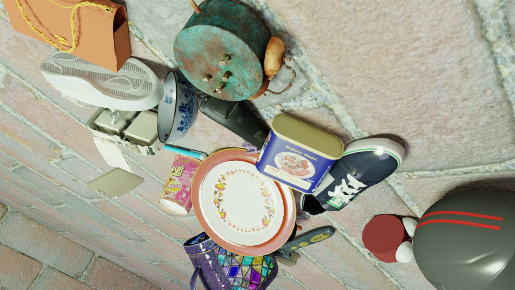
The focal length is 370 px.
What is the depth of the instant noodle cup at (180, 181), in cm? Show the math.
Edges: (188, 156), (172, 213)
Actual size parallel to the image plane ≈ 13.2 cm
Size in the image = √((188 - 172)² + (213 - 156)²) = 59 px
Depth = focal length · actual size / size in the image = 370 · 13.2 / 59 = 82.8 cm
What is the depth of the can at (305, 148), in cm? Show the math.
Edges: (271, 123), (342, 155)
Actual size parallel to the image plane ≈ 12.3 cm
Size in the image = √((342 - 271)² + (155 - 123)²) = 78 px
Depth = focal length · actual size / size in the image = 370 · 12.3 / 78 = 58.3 cm
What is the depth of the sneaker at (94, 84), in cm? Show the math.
Edges: (43, 76), (162, 86)
Actual size parallel to the image plane ≈ 20.0 cm
Size in the image = √((162 - 43)² + (86 - 76)²) = 119 px
Depth = focal length · actual size / size in the image = 370 · 20.0 / 119 = 62.2 cm
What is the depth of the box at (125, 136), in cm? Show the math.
Edges: (110, 108), (110, 198)
Actual size parallel to the image plane ≈ 16.0 cm
Size in the image = 198 - 108 = 90 px
Depth = focal length · actual size / size in the image = 370 · 16.0 / 90 = 65.8 cm
